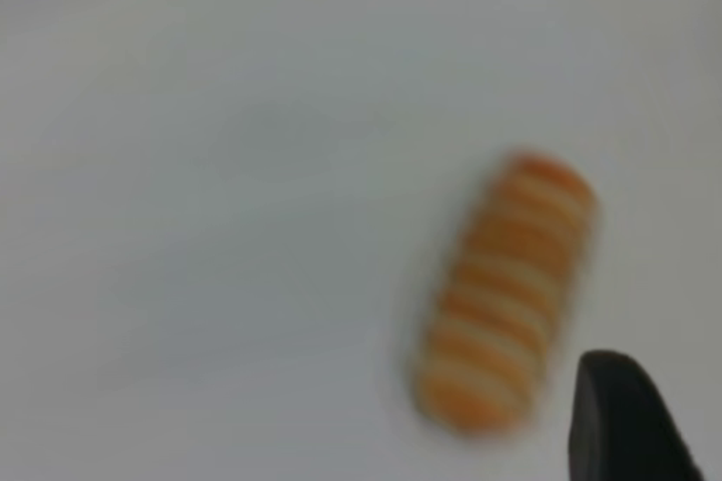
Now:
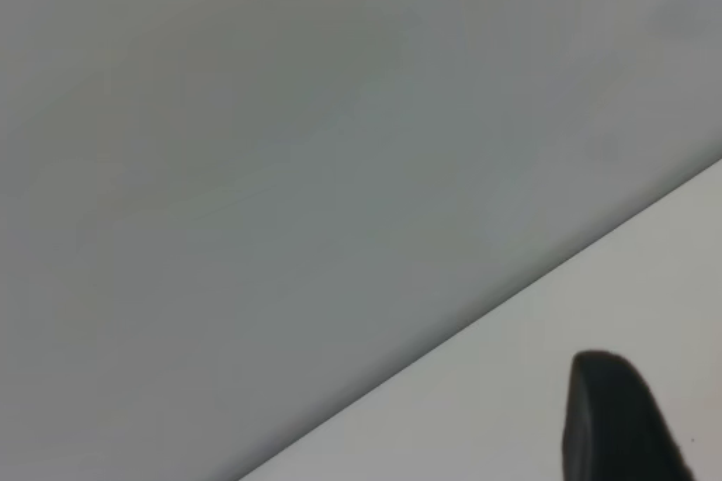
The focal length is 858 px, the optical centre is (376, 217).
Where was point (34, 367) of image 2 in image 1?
out of view
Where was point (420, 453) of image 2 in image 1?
out of view
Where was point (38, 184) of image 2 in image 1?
out of view
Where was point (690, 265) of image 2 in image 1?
out of view
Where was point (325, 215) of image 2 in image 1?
out of view
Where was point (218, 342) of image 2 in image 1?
out of view
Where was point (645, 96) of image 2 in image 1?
out of view
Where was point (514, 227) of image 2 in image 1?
out of view
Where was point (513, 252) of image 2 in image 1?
out of view
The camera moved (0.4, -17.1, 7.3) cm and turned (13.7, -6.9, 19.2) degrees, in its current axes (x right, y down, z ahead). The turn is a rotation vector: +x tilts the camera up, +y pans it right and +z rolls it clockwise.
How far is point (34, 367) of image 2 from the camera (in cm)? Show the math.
In image 1: out of view, so can't triangulate
Depth ~ 45.5 cm
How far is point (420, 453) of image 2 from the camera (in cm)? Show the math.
In image 1: out of view, so can't triangulate
Depth ~ 51.7 cm
